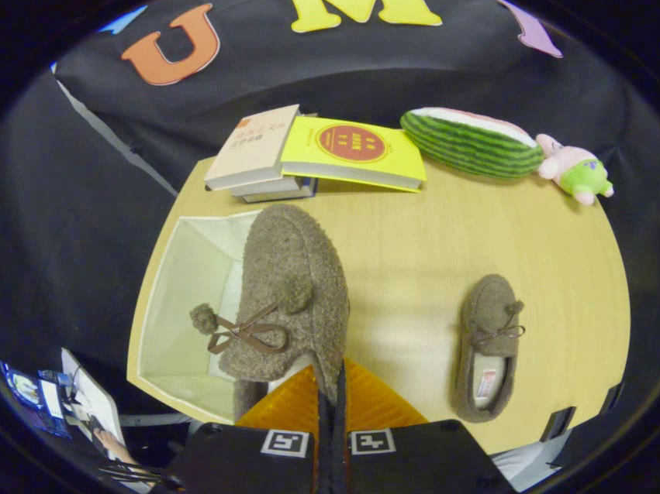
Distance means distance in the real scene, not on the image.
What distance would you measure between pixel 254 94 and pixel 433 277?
2.330 ft

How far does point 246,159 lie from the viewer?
460 mm

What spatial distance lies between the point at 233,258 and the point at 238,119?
0.533 m

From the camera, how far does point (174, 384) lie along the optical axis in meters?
0.247

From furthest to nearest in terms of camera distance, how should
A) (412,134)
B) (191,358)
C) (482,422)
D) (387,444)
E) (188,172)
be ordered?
(188,172) → (412,134) → (191,358) → (482,422) → (387,444)

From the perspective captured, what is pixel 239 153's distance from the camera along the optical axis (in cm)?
48.1

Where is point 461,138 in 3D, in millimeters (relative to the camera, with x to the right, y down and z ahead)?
(237, -235, 382)

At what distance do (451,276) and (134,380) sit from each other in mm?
756

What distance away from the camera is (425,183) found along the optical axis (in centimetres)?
49.1

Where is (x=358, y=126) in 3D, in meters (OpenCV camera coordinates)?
(0.063, -0.312, 0.511)

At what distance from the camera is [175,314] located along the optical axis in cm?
32.1

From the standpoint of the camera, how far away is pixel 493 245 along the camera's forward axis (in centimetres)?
38.7

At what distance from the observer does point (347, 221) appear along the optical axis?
0.471 metres

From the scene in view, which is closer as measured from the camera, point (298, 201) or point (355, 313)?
point (355, 313)

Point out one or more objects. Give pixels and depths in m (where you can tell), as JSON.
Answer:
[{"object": "wooden table", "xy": [415, 243], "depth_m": 0.418}, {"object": "watermelon plush", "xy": [469, 142], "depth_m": 0.379}, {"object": "fuzzy brown shoe", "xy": [291, 289]}, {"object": "yellow book", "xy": [357, 154], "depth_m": 0.450}, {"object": "open white storage box", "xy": [178, 304], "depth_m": 0.331}]

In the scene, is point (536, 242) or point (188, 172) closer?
point (536, 242)

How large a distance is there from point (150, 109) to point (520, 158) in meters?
1.047

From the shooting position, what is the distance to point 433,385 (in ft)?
0.933
